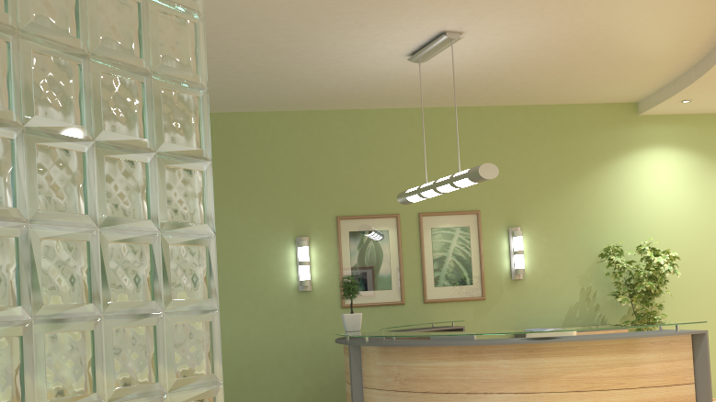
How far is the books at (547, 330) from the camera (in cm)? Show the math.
Edges: (528, 330), (562, 330)
True span ≈ 22.6 cm
Span in pixels = 562 − 528 = 34 px
Focal length ≈ 820 px
Depth = focal length × true span / span in pixels = 820 × 22.6 / 34 = 545.1 cm
